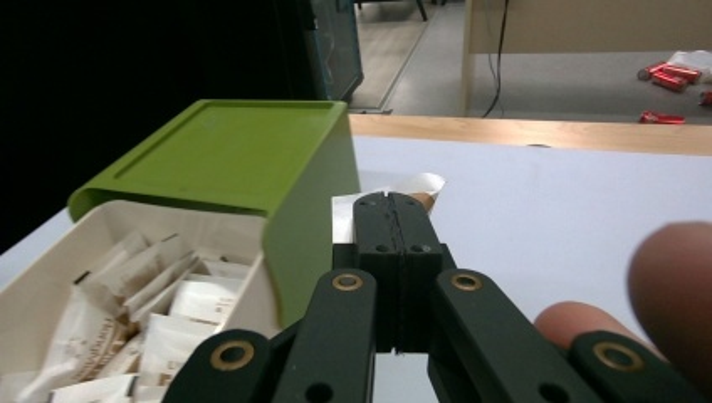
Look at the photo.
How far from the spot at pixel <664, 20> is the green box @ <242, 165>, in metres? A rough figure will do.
1.58 metres
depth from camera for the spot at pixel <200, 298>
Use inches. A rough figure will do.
9 inches
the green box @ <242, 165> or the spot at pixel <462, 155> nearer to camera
the green box @ <242, 165>
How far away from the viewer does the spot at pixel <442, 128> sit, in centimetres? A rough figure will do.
49 centimetres
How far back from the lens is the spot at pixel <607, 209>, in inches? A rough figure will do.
13 inches
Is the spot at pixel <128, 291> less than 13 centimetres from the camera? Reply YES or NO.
NO
